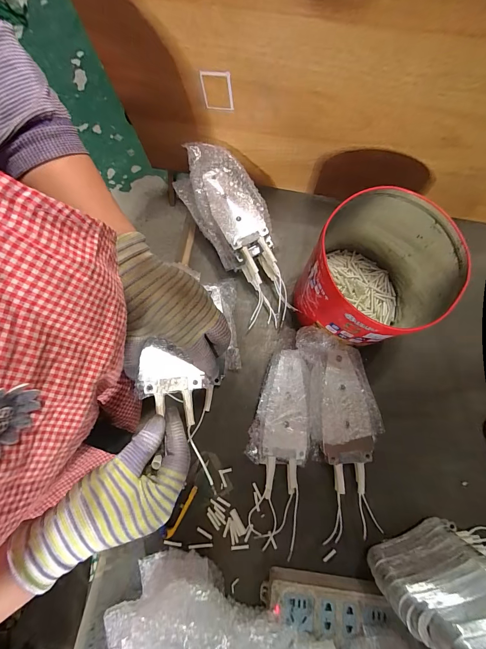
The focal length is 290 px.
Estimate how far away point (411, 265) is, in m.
0.290
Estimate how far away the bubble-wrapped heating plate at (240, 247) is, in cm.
42.6
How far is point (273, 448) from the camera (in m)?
0.350
